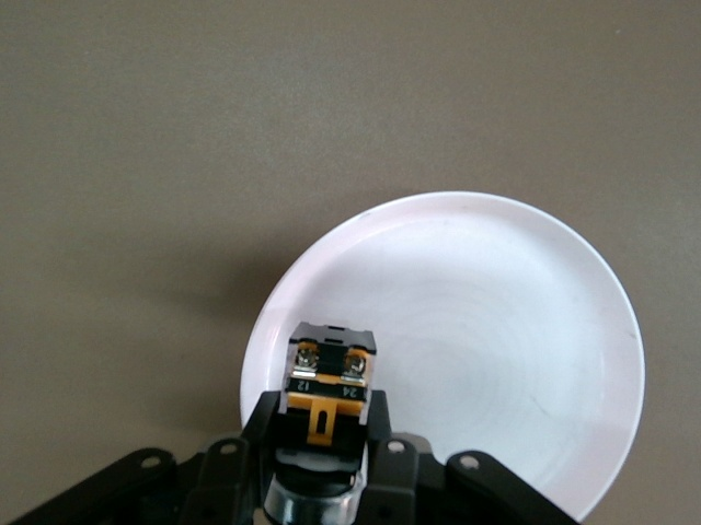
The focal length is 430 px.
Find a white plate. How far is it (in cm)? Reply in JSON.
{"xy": [500, 317], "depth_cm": 20.2}
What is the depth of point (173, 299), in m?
0.20
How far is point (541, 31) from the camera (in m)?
0.19
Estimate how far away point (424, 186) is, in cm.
19.7
